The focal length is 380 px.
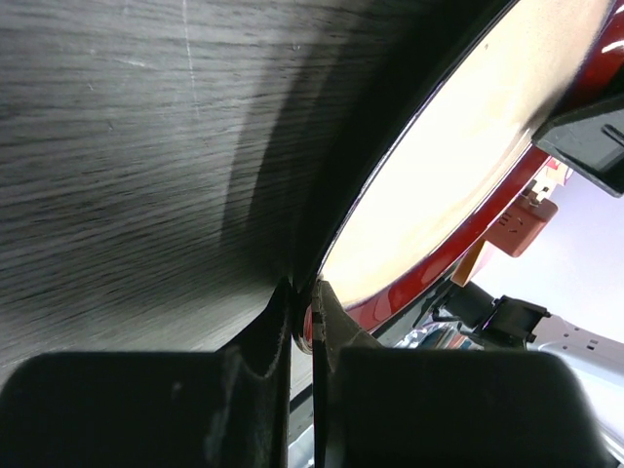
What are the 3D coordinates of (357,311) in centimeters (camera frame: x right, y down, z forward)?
(2.6, 4.4, 22.4)

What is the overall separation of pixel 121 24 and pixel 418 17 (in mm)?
83

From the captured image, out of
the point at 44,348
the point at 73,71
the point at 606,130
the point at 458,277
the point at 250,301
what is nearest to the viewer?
the point at 73,71

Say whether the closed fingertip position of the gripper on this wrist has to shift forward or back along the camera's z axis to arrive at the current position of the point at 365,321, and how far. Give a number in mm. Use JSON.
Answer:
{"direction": "forward", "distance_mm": 79}

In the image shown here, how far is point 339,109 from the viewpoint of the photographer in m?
0.106

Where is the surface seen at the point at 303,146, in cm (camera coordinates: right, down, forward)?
(-0.3, -2.4, 10.4)

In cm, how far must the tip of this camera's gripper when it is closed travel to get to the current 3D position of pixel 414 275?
12.3

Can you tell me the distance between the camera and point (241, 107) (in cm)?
8.0

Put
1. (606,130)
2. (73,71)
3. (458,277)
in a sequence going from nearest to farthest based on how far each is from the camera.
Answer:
(73,71) < (606,130) < (458,277)

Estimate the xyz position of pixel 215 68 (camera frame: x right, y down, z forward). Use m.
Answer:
(-0.018, -0.031, 0.069)

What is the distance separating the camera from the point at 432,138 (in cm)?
14.4

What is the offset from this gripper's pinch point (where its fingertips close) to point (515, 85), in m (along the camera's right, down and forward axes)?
(0.088, -0.082, 0.010)

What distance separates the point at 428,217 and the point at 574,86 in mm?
109

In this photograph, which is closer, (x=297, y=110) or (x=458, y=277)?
(x=297, y=110)

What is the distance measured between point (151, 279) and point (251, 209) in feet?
0.102

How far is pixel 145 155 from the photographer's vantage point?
70 mm

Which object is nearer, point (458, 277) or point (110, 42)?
point (110, 42)

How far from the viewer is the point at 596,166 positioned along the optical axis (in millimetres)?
217

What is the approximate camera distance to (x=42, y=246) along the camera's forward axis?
0.216ft

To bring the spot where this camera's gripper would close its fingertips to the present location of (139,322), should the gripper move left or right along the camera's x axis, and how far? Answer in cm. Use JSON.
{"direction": "left", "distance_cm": 4.2}

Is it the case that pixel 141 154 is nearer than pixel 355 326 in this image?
Yes

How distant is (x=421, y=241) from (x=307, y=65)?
161mm

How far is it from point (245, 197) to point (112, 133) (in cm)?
4.1

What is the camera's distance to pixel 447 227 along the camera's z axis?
0.799 ft

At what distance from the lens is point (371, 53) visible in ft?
0.330

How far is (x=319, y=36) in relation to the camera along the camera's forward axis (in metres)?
0.083
